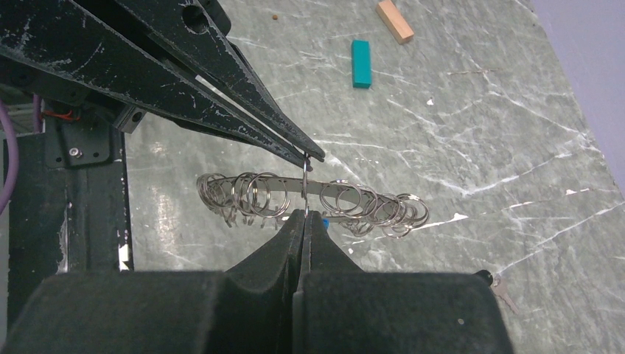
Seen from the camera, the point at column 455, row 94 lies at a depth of 50.4 centimetres.
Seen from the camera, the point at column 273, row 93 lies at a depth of 45.5 centimetres.
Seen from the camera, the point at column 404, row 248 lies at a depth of 42.0 centimetres.
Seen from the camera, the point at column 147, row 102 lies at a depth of 10.9 centimetres.
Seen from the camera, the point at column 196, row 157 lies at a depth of 41.2 centimetres.
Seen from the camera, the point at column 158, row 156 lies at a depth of 40.5 centimetres.
